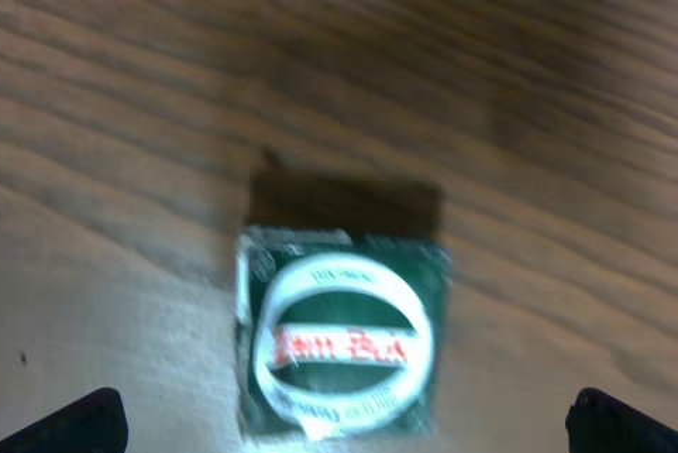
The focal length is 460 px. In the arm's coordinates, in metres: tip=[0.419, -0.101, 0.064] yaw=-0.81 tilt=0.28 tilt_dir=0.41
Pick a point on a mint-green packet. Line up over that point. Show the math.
Mint-green packet: pixel (341, 291)
Going straight down, the gripper lands at: (326, 344)
Offset right in the picture ≈ 0.005 m
Offset up in the picture ≈ 0.016 m
Picture right, in the arm's axes = (cos(yaw), sin(yaw)) = (cos(-0.81), sin(-0.81)) = (0.689, -0.724)
Picture up, in the arm's axes = (-sin(yaw), cos(yaw)) = (0.724, 0.689)
Move = offset right · picture right + offset up · picture up = 0.005 · (0.689, -0.724) + 0.016 · (0.724, 0.689) = (0.015, 0.007) m
New position = tip + move = (0.419, -0.101) + (0.015, 0.007) = (0.434, -0.094) m
Distance to move = √(0.015² + 0.007²) = 0.017 m
Lined up to begin with (within 0.02 m)? 0.017 < 0.02, so yes
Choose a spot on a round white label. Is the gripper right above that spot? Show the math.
Round white label: pixel (329, 414)
Going straight down, the gripper lands at: (326, 344)
Offset right in the picture ≈ 0.001 m
Offset up in the picture ≈ -0.022 m
Picture right, in the arm's axes = (cos(yaw), sin(yaw)) = (cos(-0.81), sin(-0.81)) = (0.689, -0.724)
Picture up, in the arm's axes = (-sin(yaw), cos(yaw)) = (0.724, 0.689)
Move = offset right · picture right + offset up · picture up = 0.001 · (0.689, -0.724) + (-0.022) · (0.724, 0.689) = (-0.015, -0.016) m
New position = tip + move = (0.419, -0.101) + (-0.015, -0.016) = (0.404, -0.117) m
Distance to move = √((-0.015)² + (-0.016)²) = 0.022 m
Lined up (within 0.02 m)? 0.022 ≥ 0.02, so no
